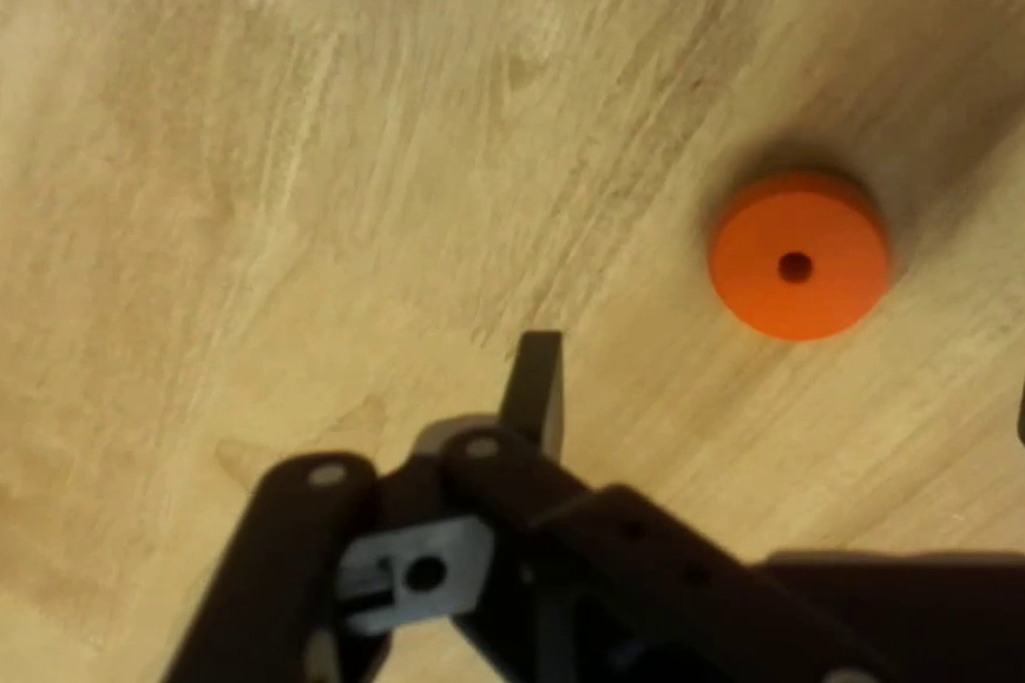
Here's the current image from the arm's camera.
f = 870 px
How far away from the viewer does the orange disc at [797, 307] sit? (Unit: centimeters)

~18.1 centimeters.

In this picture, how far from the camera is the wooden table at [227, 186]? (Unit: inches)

~8.1 inches.

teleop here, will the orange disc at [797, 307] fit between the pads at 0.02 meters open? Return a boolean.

False

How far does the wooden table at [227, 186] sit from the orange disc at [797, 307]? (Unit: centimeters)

~13.7 centimeters.

